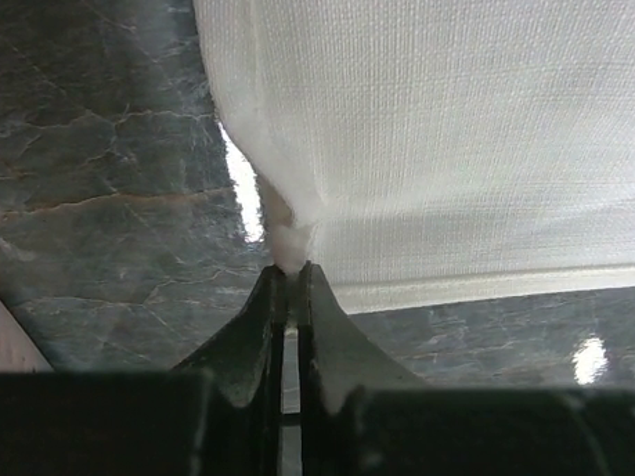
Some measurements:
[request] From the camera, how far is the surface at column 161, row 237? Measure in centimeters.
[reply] ~15.7 cm
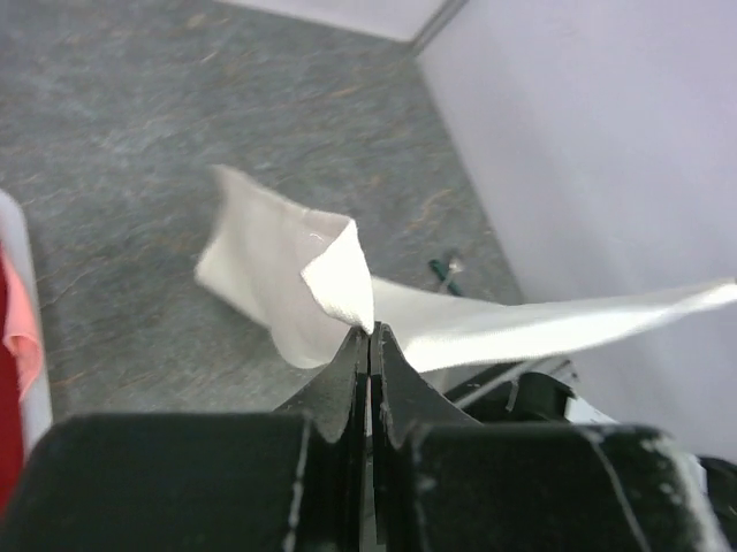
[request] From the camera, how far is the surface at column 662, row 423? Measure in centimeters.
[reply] ~81.3 cm
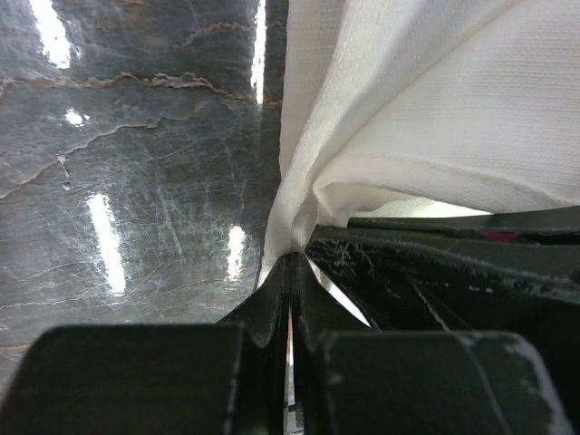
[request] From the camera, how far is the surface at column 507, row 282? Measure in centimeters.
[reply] ~7.6 cm
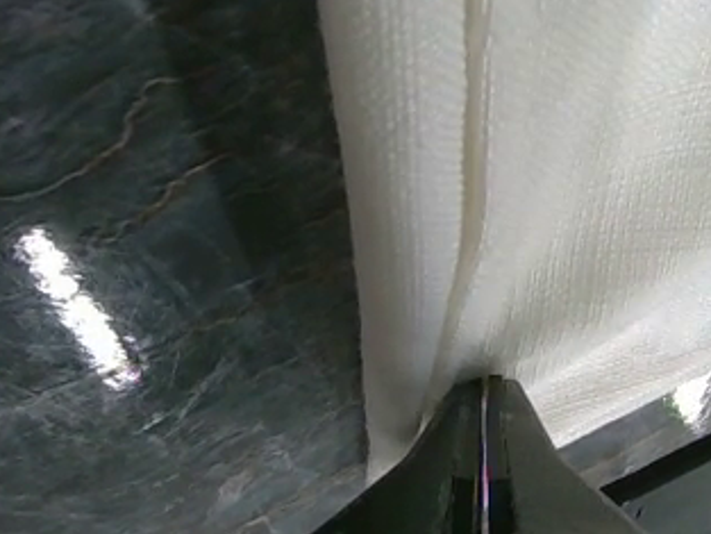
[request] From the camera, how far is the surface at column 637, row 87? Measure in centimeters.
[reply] ~10.7 cm
